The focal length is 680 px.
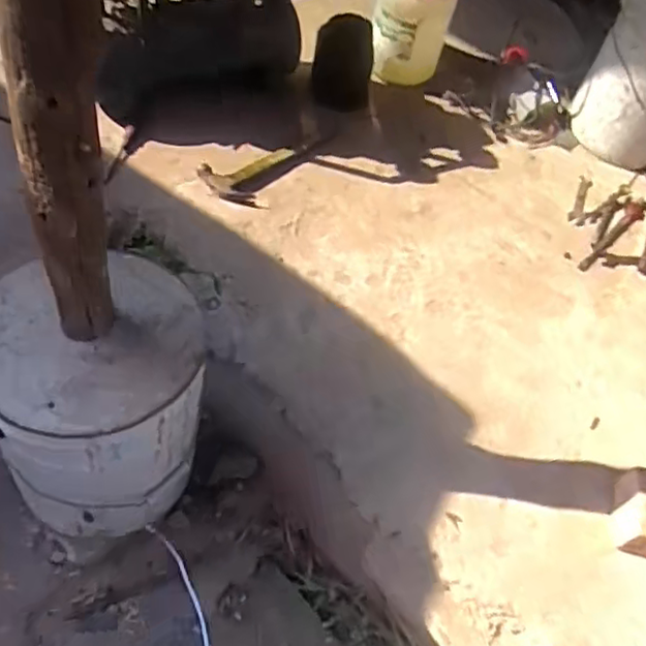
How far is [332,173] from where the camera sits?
4.647 feet

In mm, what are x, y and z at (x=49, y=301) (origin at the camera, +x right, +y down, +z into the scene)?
(-351, -30, 895)

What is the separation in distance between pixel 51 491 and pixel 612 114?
131.1cm

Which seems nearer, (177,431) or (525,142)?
(177,431)

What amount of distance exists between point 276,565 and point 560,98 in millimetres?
1179

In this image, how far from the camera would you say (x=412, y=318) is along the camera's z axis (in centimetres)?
125.3

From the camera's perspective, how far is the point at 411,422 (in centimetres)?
116.0

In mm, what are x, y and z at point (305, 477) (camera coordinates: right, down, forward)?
(-28, 259, 1184)

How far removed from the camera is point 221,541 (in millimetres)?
1197

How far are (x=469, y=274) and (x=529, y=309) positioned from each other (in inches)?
5.21

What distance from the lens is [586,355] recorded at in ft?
4.023

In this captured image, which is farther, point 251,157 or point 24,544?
point 251,157

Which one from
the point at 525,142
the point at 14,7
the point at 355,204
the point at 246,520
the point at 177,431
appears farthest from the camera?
the point at 525,142

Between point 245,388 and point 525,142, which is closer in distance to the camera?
point 245,388

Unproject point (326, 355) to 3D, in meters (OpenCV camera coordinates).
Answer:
(0.007, 0.055, 1.215)

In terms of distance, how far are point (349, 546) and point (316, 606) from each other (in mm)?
110

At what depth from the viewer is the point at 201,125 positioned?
1.580m

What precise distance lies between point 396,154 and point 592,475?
0.801 metres

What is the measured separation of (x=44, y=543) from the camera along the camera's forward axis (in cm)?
111.7

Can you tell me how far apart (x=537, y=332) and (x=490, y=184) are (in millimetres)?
369

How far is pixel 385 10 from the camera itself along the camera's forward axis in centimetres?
143.4

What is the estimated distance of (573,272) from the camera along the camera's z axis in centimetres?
135.8

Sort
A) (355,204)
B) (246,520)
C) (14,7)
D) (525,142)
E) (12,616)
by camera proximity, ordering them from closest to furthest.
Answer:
(14,7) → (12,616) → (246,520) → (355,204) → (525,142)
